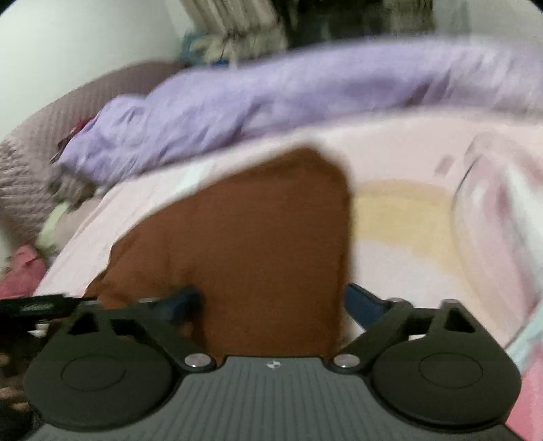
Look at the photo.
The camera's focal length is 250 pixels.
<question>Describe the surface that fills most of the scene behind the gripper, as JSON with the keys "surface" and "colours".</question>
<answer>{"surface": "soft, blurry, fabric-like surface", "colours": ["white", "pale yellow", "pink", "purple"]}</answer>
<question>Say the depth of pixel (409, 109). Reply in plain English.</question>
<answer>Approximately 420 mm.</answer>
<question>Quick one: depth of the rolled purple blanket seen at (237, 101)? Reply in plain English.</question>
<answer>Roughly 629 mm.</answer>
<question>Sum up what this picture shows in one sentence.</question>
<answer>Black gripper fingers are at the bottom of the view in front of a draped brown cloth, with blurry pale and purple fabric behind it.</answer>
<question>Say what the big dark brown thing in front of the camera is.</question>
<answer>It is a piece of brown cloth, possibly a garment.</answer>
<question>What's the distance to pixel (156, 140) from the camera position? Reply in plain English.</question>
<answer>Roughly 633 mm.</answer>
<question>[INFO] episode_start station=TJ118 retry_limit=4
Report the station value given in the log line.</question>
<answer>Station TJ118</answer>
